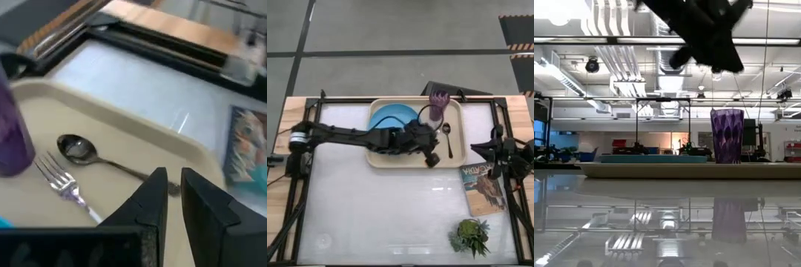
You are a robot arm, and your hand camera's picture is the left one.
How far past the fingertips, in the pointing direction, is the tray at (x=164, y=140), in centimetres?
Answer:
That'd be 21.7 centimetres.
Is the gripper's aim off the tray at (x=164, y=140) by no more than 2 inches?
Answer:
no
